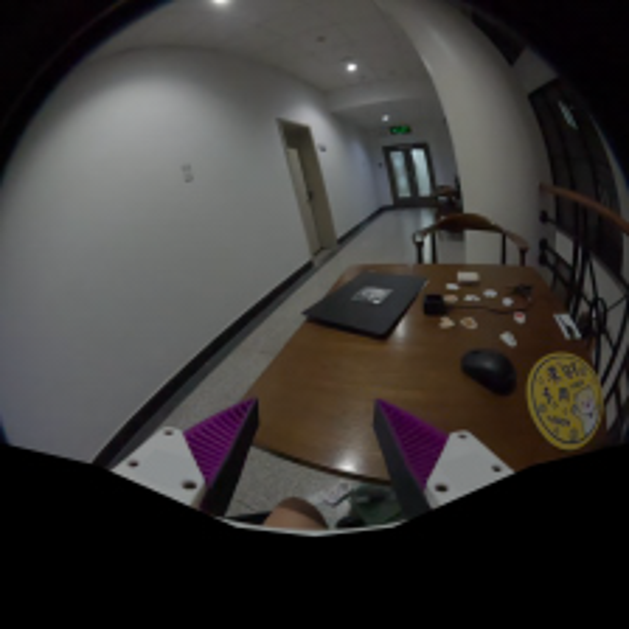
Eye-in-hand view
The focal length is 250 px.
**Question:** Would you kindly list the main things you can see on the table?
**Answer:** Flat dark laptop-like item, black mouse, round yellow disc, small black block, small scattered pieces

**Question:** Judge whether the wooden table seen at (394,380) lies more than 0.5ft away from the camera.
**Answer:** Yes.

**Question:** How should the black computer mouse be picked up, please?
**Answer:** Grip it gently by its sides

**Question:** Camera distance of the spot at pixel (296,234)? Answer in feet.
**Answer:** 10.0

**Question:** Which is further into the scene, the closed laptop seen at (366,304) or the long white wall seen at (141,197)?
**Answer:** long white wall

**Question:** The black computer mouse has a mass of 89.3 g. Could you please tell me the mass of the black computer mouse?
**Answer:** 89.3 g

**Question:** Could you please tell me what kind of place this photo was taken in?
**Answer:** An indoor hallway or corridor

